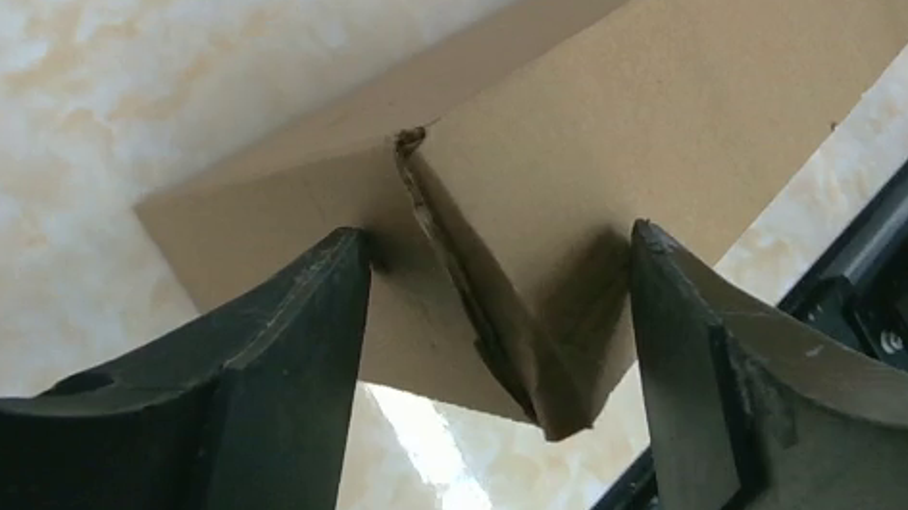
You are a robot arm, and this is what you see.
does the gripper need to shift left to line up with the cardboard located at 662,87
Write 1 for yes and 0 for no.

0

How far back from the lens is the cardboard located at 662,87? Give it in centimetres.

Approximately 17.2 centimeters

